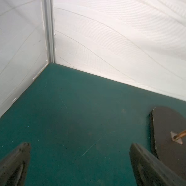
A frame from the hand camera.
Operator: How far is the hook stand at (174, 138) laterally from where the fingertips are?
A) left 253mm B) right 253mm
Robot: B
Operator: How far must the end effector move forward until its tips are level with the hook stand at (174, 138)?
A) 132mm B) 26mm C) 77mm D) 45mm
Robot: A
